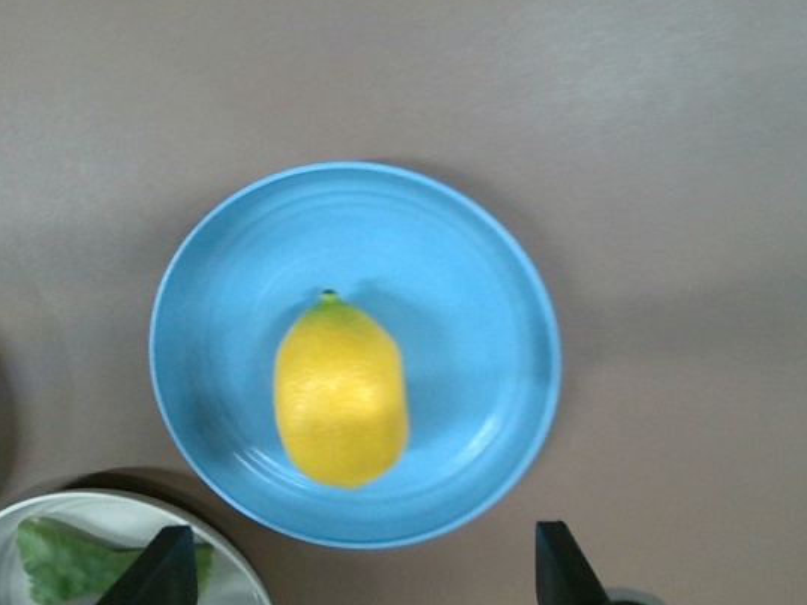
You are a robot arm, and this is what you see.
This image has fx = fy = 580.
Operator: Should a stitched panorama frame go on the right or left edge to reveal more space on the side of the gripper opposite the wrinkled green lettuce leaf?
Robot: Right
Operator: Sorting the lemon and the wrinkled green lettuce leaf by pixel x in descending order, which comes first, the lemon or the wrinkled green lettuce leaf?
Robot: The lemon
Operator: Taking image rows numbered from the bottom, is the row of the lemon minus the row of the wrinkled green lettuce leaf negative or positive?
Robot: Positive
